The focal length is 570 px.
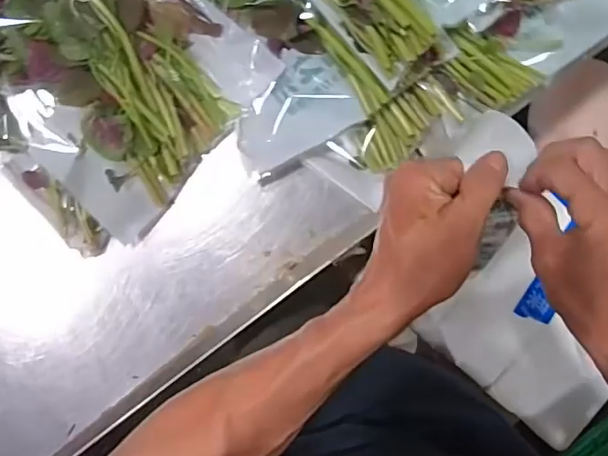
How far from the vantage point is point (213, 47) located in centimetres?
49.6

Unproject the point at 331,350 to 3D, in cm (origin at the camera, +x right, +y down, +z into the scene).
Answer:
(1.5, 6.8, 31.0)

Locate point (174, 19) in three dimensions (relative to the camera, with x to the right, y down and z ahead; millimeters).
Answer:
(-115, -193, 485)

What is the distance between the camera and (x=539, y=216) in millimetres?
323

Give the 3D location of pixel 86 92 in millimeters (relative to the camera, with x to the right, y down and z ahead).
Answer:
(-188, -124, 464)

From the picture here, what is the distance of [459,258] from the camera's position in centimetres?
30.5

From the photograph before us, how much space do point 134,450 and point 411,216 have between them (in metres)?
0.21

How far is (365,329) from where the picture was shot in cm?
30.8

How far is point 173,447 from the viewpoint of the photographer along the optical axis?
308 mm

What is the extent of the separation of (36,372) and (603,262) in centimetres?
51.3

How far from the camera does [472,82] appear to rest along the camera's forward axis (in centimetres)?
51.0

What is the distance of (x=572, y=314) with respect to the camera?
30.3 cm

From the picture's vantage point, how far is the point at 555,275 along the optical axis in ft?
1.01

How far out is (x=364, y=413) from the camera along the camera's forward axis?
0.38 metres
